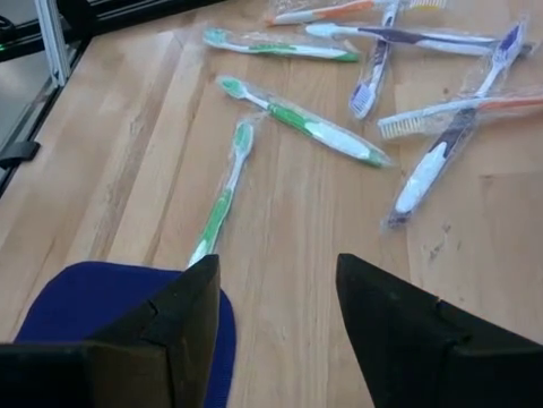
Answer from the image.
Q1. What's the distance from my viewpoint to the spot at (58, 317)?
A1. The depth is 27.6 centimetres.

Q2. i need the depth for the spot at (232, 128)
A2. The camera is 34.1 centimetres from the spot at (232, 128).

Q3. how far the spot at (114, 87) from the spot at (232, 128)
A3. Straight line: 20.3 centimetres.

